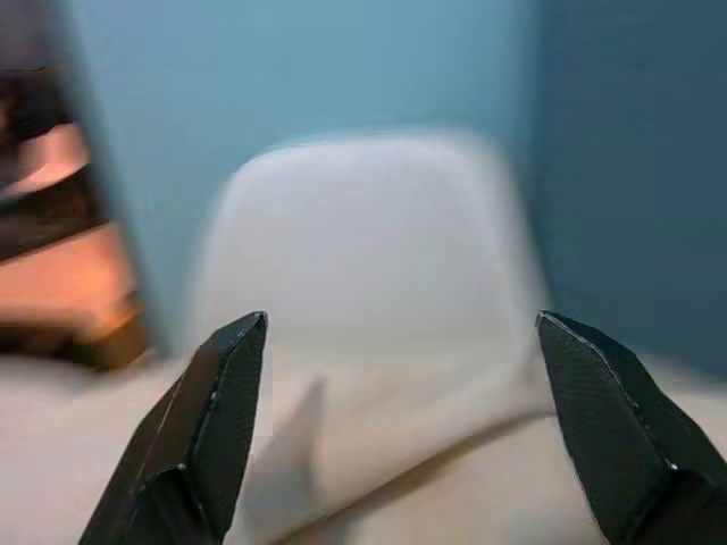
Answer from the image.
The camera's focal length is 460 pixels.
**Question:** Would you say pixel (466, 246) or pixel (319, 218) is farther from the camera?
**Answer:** Pixel (319, 218).

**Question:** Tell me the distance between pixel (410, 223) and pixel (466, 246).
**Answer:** 4.7 cm.

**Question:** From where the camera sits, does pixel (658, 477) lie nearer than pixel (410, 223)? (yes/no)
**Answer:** Yes.

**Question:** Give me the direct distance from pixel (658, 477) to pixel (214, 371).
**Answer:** 7.4 cm.

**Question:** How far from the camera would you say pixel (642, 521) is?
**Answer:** 7.4 cm.

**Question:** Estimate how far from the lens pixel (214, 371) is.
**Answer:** 8.3 cm.

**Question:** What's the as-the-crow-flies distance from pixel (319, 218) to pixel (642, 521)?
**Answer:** 33.1 cm.

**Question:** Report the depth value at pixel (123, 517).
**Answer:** 6.3 cm.

